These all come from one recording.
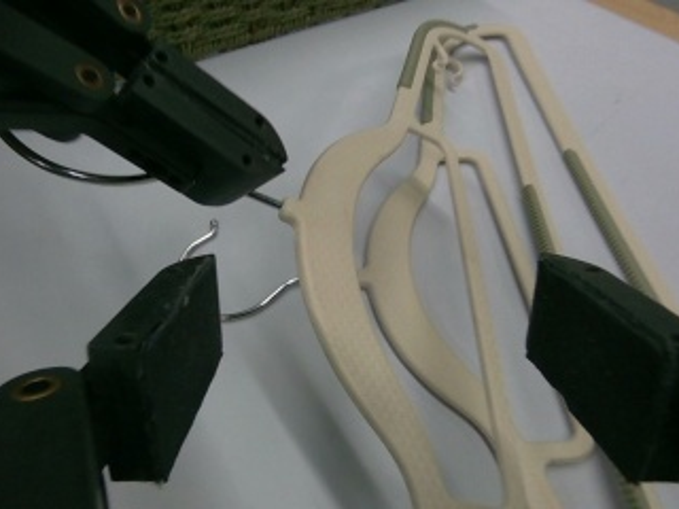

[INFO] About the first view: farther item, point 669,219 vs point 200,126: Point 669,219
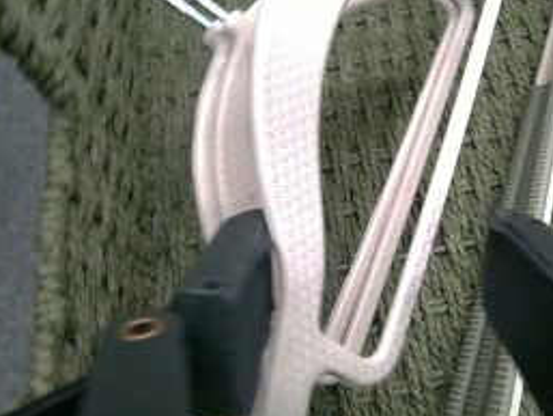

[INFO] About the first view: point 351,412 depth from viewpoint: 0.162 meters
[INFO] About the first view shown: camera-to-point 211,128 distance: 0.108 meters
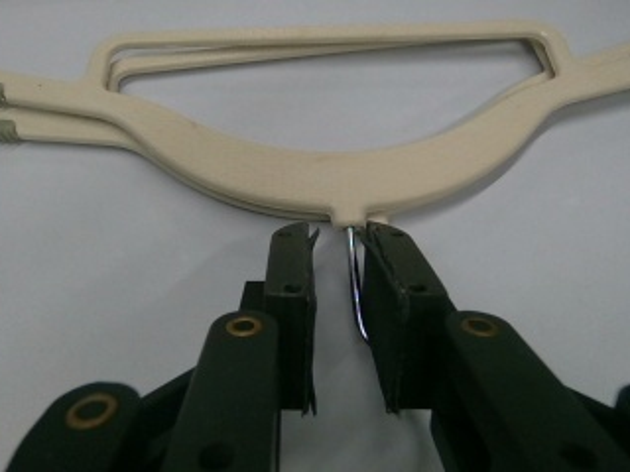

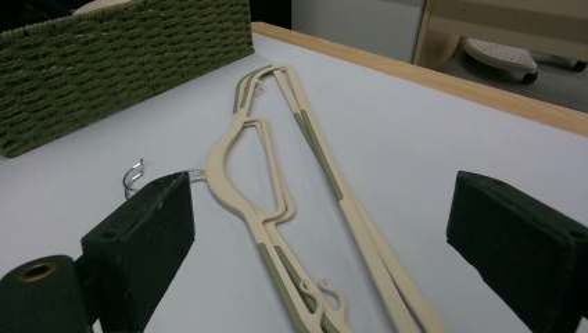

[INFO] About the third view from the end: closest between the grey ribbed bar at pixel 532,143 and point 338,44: The grey ribbed bar at pixel 532,143
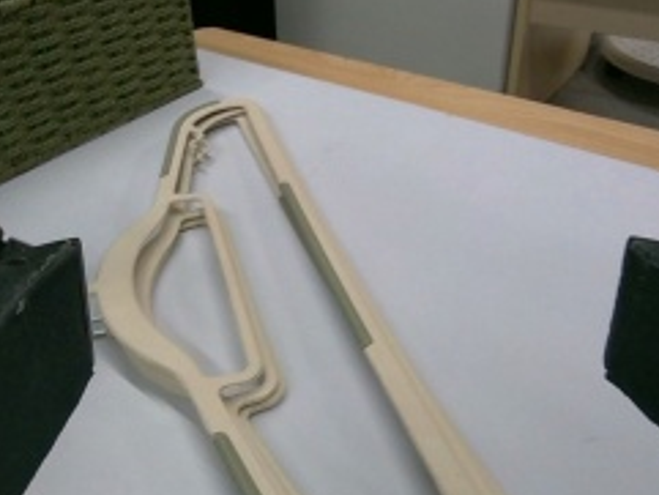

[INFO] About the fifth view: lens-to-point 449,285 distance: 0.322 meters
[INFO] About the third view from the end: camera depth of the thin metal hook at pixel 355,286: 0.096 meters
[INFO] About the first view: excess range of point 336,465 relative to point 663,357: 0.083 meters
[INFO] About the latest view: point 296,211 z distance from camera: 0.372 meters
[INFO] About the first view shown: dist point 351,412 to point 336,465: 0.018 meters
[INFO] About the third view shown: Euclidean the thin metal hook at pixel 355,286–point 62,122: 0.104 meters
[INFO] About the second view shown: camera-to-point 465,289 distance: 0.175 meters
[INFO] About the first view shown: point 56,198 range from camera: 0.222 meters
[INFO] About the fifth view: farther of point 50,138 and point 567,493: Point 50,138
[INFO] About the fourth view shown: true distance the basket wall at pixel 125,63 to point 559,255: 0.445 meters
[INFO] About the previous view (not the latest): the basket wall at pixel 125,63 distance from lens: 0.382 meters
